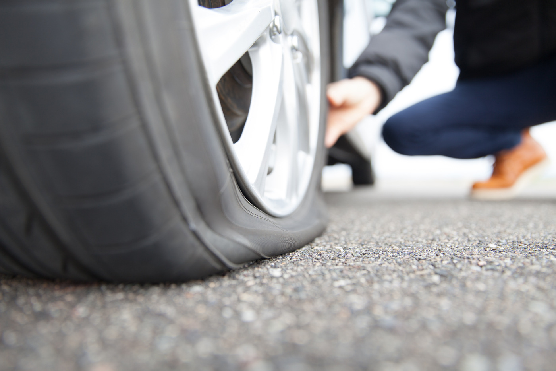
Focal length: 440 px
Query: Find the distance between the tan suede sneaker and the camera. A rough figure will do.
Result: Looks like 1.17 meters.
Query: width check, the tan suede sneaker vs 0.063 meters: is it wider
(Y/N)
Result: Y.
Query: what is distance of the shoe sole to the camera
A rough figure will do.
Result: Close to 1.17 meters.
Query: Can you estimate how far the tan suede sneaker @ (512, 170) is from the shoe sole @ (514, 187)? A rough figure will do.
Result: Estimated: 0.05 meters.
